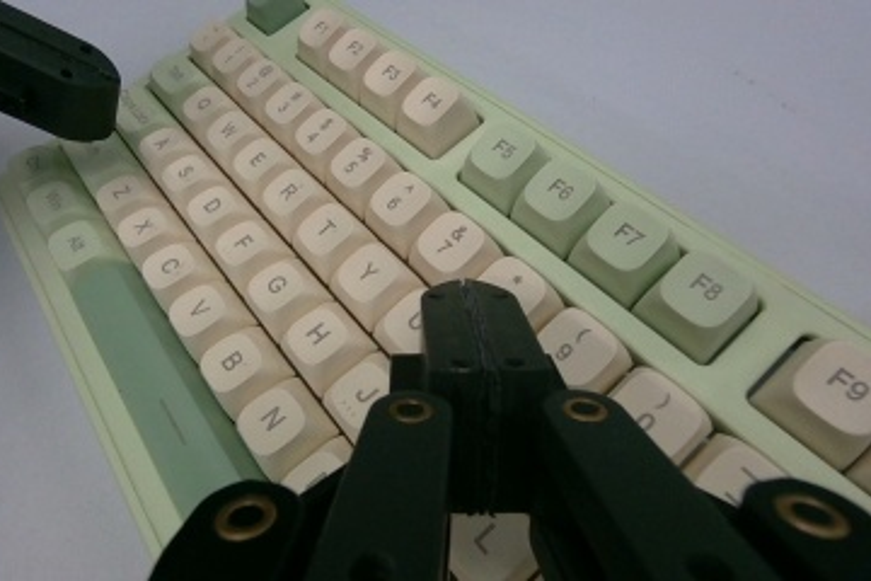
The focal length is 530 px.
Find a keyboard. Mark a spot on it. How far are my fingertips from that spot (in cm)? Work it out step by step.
Where the fingertips would meet: pixel (459, 320), depth ≈ 11.2 cm
Keyboard: pixel (313, 180), depth ≈ 14.8 cm
Ahead = object depth − fingertip depth = 14.8 − 11.2 = 3.6 cm
Right of the fingertips ≈ -3.8 cm
Down from the fingertips ≈ -3.7 cm
Straight-line distance = √(ahead² + right² + down²) = √(3.6² + (-3.8)² + (-3.7)²) = 6.4 cm
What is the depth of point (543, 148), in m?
0.133
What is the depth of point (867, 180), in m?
0.155
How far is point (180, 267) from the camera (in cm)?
14.1
